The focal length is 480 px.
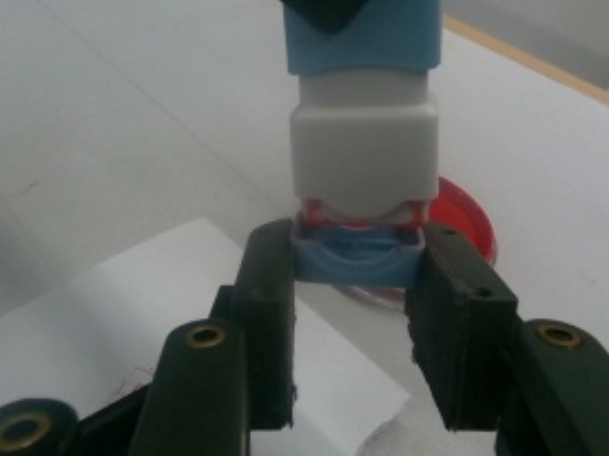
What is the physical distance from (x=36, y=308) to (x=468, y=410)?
0.132 metres

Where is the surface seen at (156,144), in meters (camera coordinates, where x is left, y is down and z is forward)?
(0.072, -0.040, 0.234)

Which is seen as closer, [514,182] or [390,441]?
[390,441]

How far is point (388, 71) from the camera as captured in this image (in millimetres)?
79

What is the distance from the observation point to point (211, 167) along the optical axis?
0.229 metres

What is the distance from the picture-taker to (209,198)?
0.212 metres

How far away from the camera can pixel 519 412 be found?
0.067 metres

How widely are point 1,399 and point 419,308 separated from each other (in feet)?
0.379

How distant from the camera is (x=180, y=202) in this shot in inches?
8.17

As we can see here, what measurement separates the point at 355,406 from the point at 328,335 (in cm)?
2.5

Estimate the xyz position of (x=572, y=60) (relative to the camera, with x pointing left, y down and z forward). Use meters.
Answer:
(-0.830, -0.518, 1.478)

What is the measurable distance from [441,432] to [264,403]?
0.330 ft

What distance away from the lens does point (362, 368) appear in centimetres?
15.0

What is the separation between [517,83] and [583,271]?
0.202 m

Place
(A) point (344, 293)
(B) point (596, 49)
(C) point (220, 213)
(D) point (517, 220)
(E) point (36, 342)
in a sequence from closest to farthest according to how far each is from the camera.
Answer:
(E) point (36, 342) → (A) point (344, 293) → (C) point (220, 213) → (D) point (517, 220) → (B) point (596, 49)

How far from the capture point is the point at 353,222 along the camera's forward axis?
3.57 inches

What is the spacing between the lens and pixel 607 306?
20.5 centimetres

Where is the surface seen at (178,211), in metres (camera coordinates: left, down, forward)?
(0.053, -0.007, 0.203)

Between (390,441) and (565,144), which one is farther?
(565,144)

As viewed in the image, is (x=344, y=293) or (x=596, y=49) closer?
(x=344, y=293)

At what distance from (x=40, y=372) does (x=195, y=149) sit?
13.0cm

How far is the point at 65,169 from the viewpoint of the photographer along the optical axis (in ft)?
0.690

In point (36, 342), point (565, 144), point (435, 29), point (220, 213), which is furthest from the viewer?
point (565, 144)
